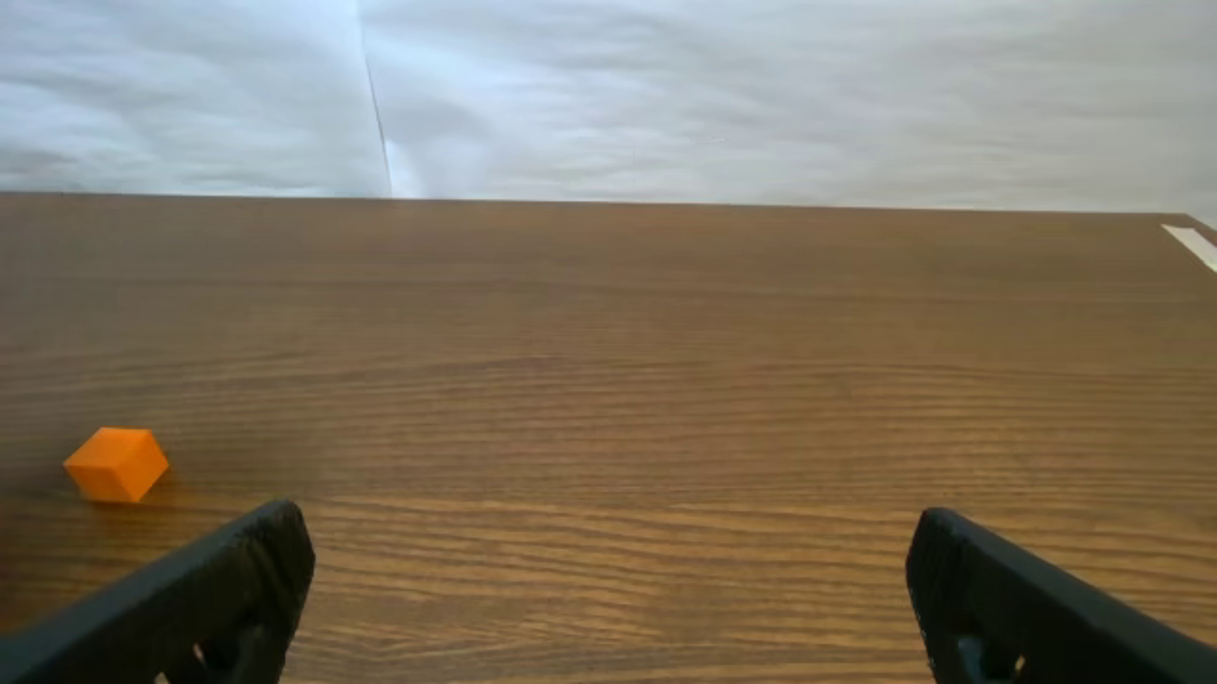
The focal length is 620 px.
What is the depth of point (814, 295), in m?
0.477
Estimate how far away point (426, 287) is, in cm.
48.4
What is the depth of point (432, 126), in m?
0.578
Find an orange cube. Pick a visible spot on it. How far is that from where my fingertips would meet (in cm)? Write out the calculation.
Where the fingertips would meet: at (612, 533), depth ≈ 9.8 cm
Orange cube: at (116, 466), depth ≈ 29.8 cm
Ahead = object depth - fingertip depth = 29.8 - 9.8 = 20.0 cm
Right of the fingertips ≈ -23.9 cm
Down from the fingertips ≈ 2.8 cm
Distance = sqrt(ahead^2 + right^2 + down^2) = sqrt(20.0^2 + (-23.9)^2 + 2.8^2) = 31.3 cm
